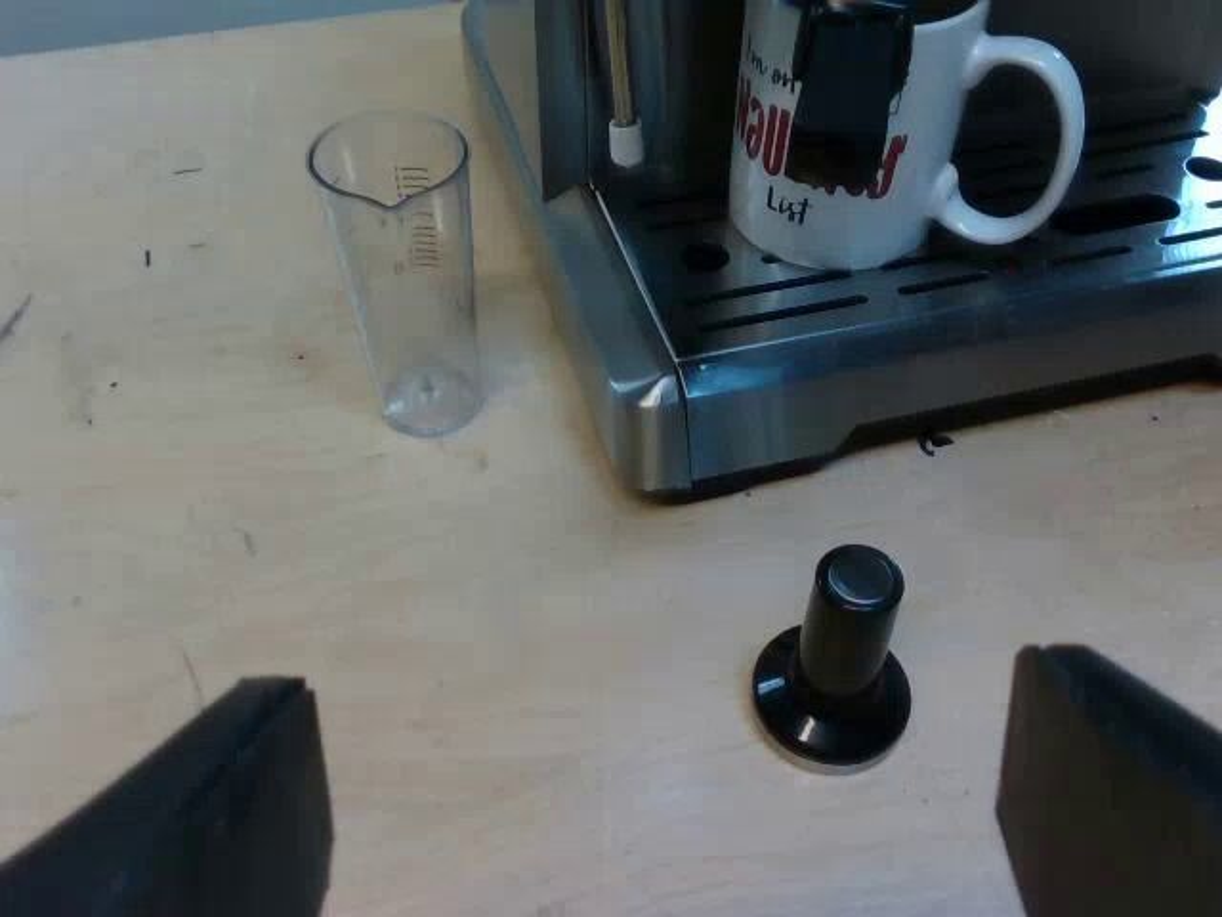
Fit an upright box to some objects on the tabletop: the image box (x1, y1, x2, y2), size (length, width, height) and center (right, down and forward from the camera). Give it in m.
1. black coffee tamper: [752, 546, 911, 774]; [0.047, 0.038, 0.067]; [0.068, 0.060, 0.341] m

